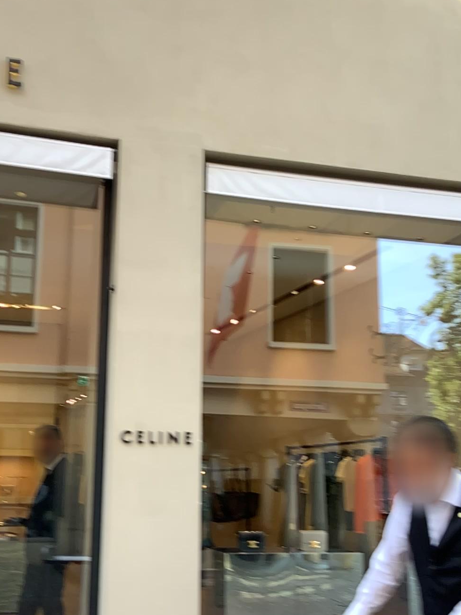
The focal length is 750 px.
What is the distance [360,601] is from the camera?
2.93m

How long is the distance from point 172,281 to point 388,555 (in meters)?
2.28

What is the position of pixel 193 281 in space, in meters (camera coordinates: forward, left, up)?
(4.70, 0.23, 0.16)

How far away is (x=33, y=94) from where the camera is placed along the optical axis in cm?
477

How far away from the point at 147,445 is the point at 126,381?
40 cm

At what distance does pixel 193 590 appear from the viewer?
14.1 ft

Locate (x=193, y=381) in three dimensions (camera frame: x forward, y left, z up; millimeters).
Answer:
(4558, 224, -449)

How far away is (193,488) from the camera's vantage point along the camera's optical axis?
14.5 feet

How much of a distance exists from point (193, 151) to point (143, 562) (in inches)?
101

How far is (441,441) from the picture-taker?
2.76 m

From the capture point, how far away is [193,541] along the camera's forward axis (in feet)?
14.3

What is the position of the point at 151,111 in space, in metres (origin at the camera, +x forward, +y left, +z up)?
(4.98, 0.52, 1.27)

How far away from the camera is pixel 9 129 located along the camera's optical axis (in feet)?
14.7

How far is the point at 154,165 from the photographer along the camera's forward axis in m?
4.81

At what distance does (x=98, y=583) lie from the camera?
163 inches
